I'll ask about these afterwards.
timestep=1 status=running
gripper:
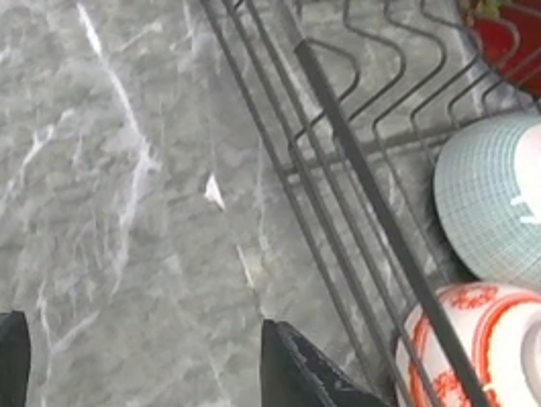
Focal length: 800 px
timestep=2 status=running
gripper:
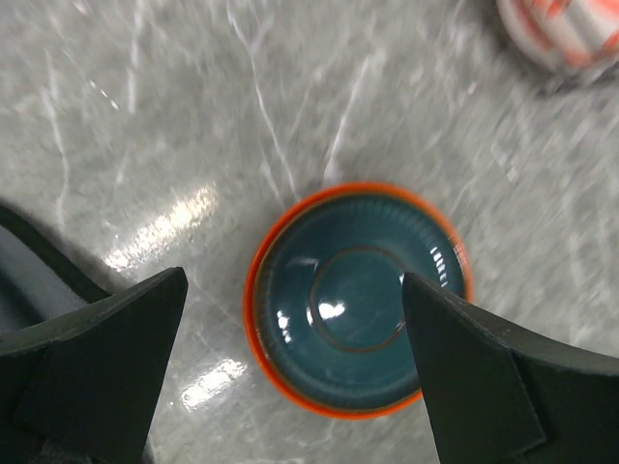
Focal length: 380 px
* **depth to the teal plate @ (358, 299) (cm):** 24.9
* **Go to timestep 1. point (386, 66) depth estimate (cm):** 51.8
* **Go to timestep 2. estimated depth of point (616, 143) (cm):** 29.2
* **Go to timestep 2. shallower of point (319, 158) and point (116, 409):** point (116, 409)
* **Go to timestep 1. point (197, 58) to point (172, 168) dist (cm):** 7.3
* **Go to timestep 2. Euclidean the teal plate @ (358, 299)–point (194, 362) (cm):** 11.3
